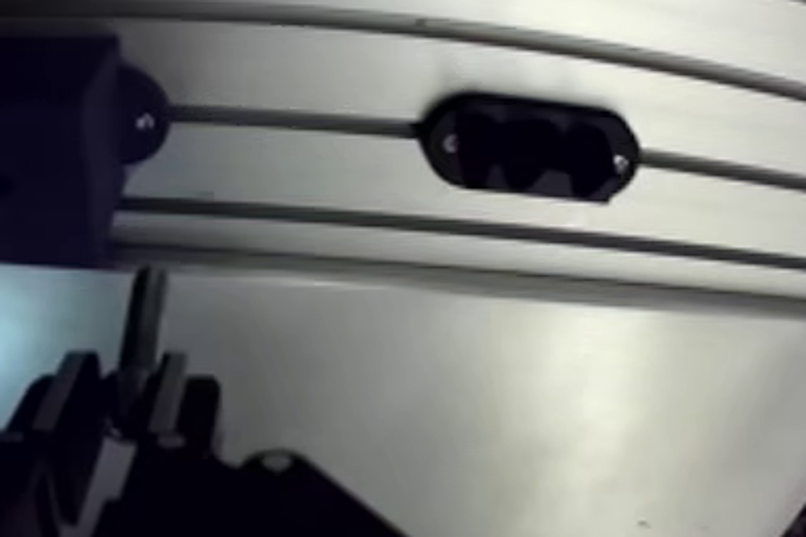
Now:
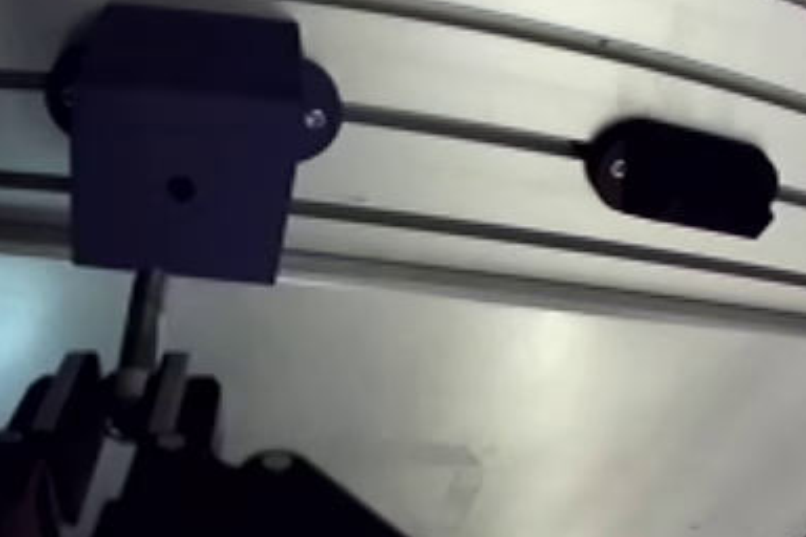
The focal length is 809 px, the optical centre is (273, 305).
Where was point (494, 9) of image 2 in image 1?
[296, 3]
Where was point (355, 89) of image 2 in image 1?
[184, 92]
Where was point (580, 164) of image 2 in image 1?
[415, 144]
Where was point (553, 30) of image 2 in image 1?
[365, 17]
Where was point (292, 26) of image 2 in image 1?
[113, 40]
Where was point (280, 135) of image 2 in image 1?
[68, 133]
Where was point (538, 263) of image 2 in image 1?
[399, 247]
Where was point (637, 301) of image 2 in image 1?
[514, 281]
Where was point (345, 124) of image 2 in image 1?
[175, 125]
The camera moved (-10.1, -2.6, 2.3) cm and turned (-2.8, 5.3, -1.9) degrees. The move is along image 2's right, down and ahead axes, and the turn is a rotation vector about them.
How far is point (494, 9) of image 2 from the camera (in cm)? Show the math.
Same point in image 1: (296, 3)
Lens distortion: too large to triangulate
Estimated depth ≈ 28.9 cm
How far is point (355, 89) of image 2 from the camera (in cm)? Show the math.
Same point in image 1: (184, 92)
Lens distortion: small
Without the rotation = (184, 92) rotated by (2.8, -5.3, 1.9) degrees = (113, 42)
Disparity in x = 113 - 355 = -242 px
Pixels from centre = 113 - 273 = -160 px
Depth = (focal length · move right - pixels from centre · move ahead) / disparity = (809 · (-10.1) - (-160) · 2.3) / (-242) = (-8170.9 - (-368)) / (-242) = -7802.9 / (-242) = 32.2 cm
